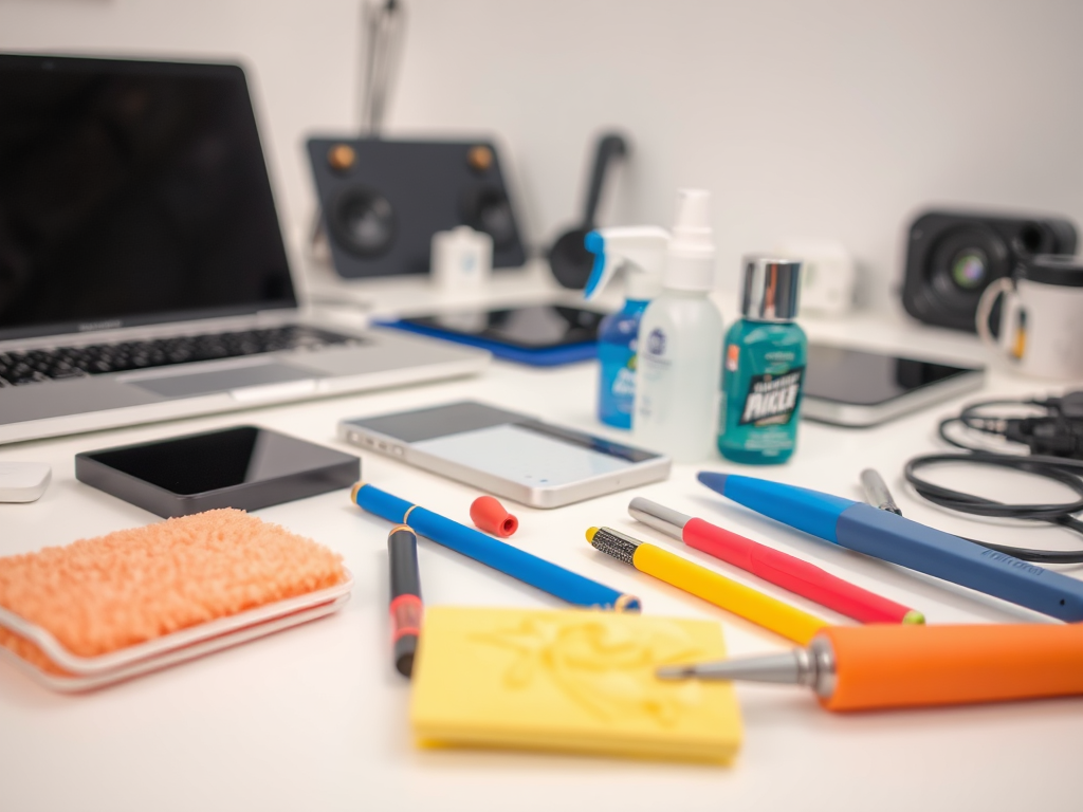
A string stretched from the spray bottle at [682, 344] to the yellow notepad at [570, 684] would measure 211 mm.
A string stretched from the blue pen at [493, 551] to the red pen at [775, 567] would measure 91 mm.
A string stretched from the white smartphone at [508, 453] to the yellow pen at [709, 586] would measure 134 mm.
A string stretched from pixel [557, 642] to pixel [190, 195] would measure 426 mm.
